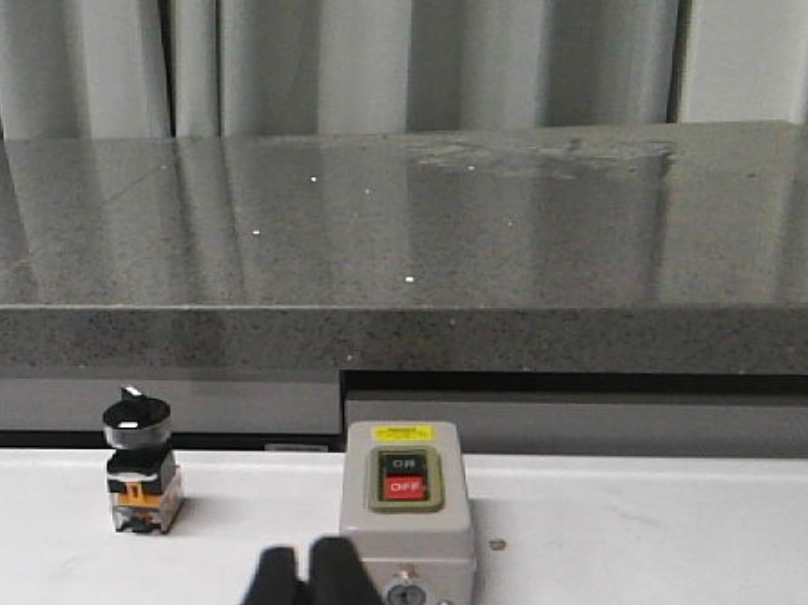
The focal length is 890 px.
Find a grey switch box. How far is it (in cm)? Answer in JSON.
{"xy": [406, 518], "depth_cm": 38.5}
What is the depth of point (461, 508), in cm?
38.9
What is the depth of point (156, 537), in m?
0.465
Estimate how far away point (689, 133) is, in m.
0.947
